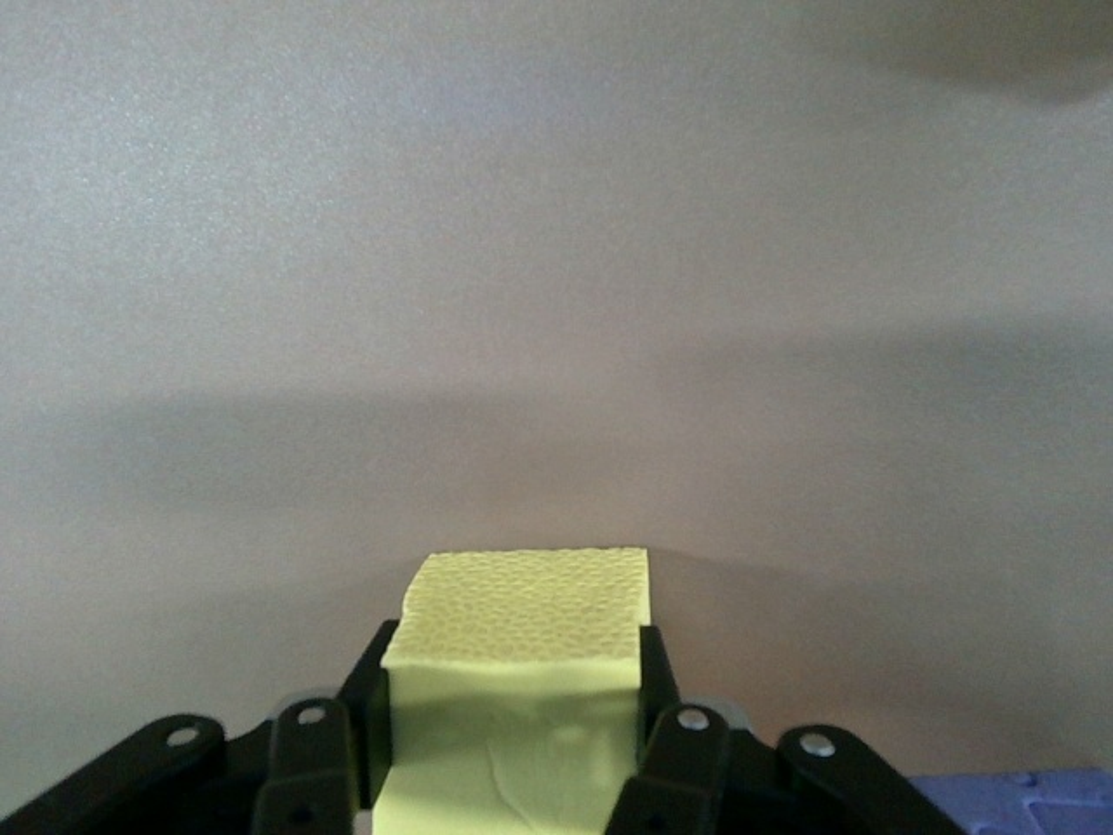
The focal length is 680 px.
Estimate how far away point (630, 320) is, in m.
0.17
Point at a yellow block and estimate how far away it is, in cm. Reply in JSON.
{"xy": [512, 660], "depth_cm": 13.3}
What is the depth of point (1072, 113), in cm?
15.1
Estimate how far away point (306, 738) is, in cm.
10.8
